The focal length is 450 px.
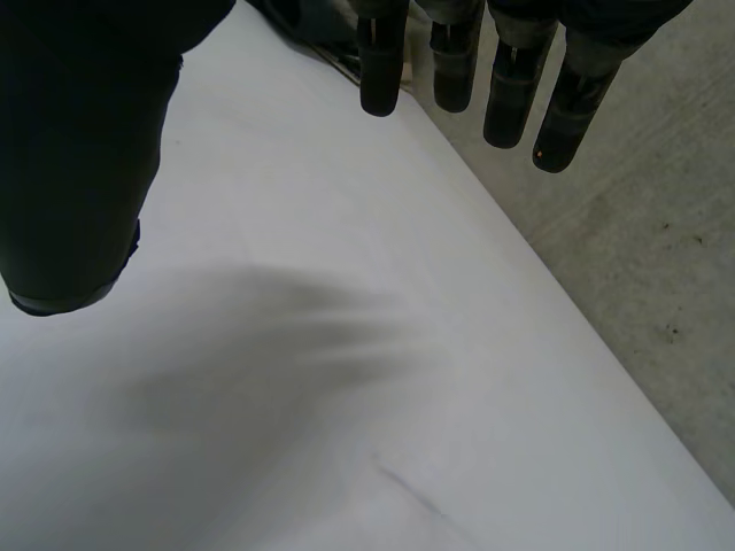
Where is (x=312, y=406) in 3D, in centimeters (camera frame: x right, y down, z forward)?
(-2.3, 6.1, 20.4)

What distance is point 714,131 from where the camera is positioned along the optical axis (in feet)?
1.81

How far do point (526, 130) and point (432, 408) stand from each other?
1.912ft

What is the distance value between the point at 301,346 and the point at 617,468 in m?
0.31

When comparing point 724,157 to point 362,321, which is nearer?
point 362,321

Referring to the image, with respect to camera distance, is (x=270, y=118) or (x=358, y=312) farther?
(x=270, y=118)

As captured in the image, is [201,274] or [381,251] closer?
[201,274]

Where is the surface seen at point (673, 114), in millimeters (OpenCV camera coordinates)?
(402, -205, 581)

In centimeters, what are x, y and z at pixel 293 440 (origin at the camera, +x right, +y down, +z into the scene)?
(-2.9, 6.9, 18.6)

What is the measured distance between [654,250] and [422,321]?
1.443 feet

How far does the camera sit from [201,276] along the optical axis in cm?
21.0

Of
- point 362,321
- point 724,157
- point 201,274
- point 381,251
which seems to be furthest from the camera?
point 724,157

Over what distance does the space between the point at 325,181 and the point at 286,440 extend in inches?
8.85

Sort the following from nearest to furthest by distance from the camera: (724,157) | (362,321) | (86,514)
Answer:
(86,514) < (362,321) < (724,157)

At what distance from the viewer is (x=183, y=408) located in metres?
0.16

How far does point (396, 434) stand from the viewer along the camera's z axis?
0.23 m

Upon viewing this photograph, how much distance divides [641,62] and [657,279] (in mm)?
296

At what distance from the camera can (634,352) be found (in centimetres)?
59.4

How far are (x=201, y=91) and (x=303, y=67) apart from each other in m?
0.22

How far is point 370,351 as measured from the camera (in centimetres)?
25.8

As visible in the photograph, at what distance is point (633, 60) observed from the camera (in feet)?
2.02

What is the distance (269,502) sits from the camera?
0.16m

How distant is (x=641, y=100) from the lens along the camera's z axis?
60.7 cm
